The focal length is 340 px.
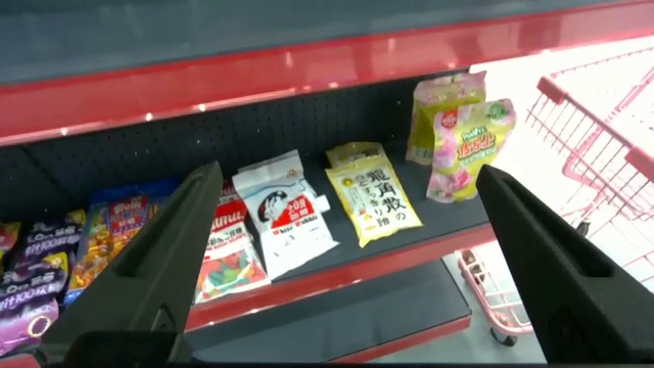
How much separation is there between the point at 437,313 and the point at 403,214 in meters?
0.45

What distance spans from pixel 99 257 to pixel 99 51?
17.13 inches

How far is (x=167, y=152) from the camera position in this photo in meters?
0.66

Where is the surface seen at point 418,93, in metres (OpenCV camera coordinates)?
(0.183, -0.187, 0.644)

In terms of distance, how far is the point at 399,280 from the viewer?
1.00 m

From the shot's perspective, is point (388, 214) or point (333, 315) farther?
point (333, 315)

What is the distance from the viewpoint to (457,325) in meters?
0.95

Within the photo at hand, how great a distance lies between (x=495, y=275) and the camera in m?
1.14

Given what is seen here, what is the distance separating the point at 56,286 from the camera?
1.846 ft

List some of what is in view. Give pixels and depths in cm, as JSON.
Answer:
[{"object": "pink-and-green bag", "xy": [465, 148], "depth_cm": 61.4}, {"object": "white bag", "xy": [284, 209], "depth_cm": 62.9}, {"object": "yellow bag", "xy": [373, 204], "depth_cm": 65.6}]

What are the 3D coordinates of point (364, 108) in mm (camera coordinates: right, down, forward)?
(89, -179, 733)

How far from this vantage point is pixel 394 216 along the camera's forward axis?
25.43 inches

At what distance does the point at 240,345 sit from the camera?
891 millimetres

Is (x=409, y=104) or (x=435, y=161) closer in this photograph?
(x=435, y=161)

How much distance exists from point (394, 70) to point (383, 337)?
0.79m

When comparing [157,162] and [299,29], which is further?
[157,162]

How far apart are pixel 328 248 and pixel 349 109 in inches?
11.96

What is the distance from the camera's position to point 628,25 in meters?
0.36
